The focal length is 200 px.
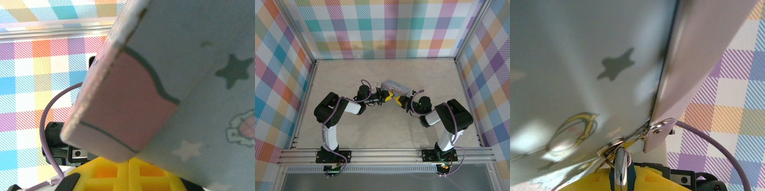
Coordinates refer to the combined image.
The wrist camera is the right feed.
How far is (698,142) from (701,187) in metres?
0.461

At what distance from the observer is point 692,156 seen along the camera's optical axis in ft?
2.258

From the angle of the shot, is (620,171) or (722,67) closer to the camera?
(620,171)

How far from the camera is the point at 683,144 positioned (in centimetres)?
68.5

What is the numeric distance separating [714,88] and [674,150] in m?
0.243

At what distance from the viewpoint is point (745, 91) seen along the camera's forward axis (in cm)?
65.5

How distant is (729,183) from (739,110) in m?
0.257

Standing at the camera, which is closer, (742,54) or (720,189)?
(720,189)

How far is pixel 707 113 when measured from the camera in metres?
0.669

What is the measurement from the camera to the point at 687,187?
0.637 feet

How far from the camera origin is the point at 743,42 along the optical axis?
2.103 feet

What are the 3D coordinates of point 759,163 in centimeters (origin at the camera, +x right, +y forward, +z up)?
(40.0, 67.7, -22.4)

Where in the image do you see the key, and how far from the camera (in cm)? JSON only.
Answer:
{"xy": [621, 174], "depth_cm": 7.1}

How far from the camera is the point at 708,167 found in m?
0.689

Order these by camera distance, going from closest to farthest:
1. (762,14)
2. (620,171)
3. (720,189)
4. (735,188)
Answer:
(620,171), (720,189), (762,14), (735,188)

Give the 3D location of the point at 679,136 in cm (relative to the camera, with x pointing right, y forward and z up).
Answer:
(14.1, 68.3, -13.8)

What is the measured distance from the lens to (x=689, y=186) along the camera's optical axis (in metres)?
0.193

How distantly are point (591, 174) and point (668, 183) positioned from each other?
0.031 meters
